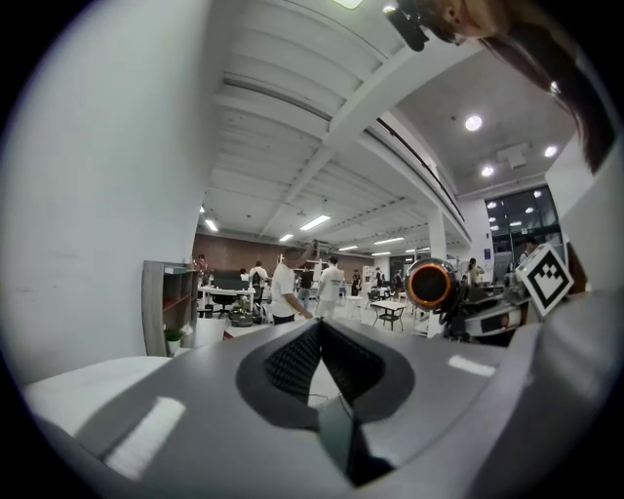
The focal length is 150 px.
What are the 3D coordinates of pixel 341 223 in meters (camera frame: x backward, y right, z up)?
(-4.238, 0.795, 0.696)

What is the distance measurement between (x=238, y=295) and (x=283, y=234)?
246.2 centimetres

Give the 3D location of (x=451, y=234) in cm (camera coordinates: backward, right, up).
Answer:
(-362.0, 430.9, 40.6)

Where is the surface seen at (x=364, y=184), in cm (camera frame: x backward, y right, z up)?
(-237.6, 86.1, 109.3)

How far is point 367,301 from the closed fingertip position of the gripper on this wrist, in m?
4.82

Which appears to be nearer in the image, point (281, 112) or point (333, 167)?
point (281, 112)

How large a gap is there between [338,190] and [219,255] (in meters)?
4.21

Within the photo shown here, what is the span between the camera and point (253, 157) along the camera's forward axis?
1826mm

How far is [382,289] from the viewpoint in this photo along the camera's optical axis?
173.52 inches

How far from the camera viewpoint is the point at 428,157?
6.703 ft

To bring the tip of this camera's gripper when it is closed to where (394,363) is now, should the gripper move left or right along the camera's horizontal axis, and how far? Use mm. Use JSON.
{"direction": "right", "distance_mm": 25}

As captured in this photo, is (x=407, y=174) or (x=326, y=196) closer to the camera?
(x=407, y=174)

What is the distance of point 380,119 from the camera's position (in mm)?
1431

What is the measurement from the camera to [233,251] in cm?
455.1

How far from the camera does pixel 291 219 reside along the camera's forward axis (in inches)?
163.42

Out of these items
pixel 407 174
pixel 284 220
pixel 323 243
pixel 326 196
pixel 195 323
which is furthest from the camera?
pixel 323 243

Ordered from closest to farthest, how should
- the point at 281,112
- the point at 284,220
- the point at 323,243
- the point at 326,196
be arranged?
1. the point at 281,112
2. the point at 326,196
3. the point at 284,220
4. the point at 323,243

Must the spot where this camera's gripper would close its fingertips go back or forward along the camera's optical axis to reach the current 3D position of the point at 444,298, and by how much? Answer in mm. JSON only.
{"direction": "forward", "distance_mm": 30}

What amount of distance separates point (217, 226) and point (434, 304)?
5.58m

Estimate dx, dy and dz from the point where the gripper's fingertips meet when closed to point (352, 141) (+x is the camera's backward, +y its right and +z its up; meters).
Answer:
(-1.147, 0.368, 1.106)

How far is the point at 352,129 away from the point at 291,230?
385.1 cm

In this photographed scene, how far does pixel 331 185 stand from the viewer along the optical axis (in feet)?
8.21

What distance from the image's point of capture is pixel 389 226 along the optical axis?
4.18 metres

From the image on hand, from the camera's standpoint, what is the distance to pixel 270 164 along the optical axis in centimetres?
199.6

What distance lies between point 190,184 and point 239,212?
118.31 inches

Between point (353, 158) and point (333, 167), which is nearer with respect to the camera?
point (353, 158)

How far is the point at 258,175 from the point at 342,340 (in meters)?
2.72
